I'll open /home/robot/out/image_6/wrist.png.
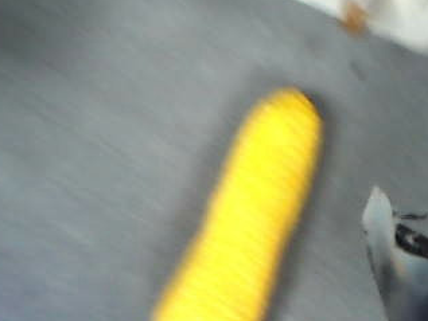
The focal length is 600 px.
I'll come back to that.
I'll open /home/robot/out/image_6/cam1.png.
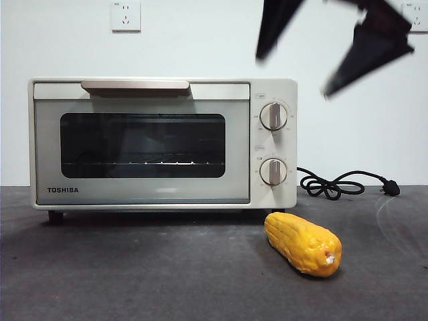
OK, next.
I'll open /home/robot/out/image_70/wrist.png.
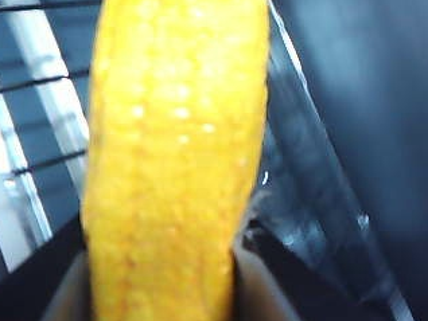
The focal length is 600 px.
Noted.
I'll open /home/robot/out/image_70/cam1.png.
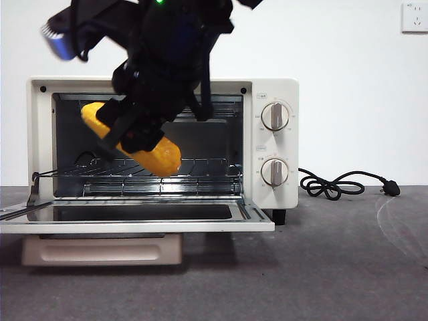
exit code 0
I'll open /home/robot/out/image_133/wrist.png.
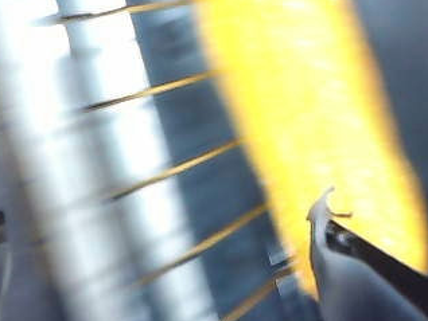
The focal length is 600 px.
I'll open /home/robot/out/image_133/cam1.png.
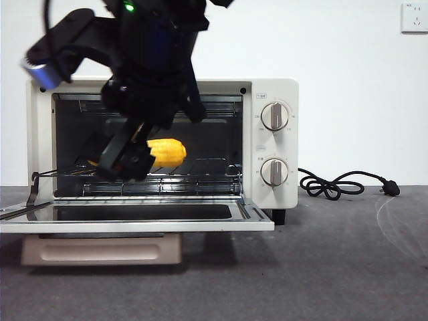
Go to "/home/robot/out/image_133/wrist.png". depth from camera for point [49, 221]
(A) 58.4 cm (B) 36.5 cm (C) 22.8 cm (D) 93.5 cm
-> (C)
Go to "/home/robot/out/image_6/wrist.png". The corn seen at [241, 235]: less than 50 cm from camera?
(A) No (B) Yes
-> (B)
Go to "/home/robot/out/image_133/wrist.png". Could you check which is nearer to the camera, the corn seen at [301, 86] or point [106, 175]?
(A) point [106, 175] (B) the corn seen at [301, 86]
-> (B)
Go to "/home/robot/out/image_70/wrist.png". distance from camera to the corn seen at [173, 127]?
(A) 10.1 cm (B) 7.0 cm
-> (A)
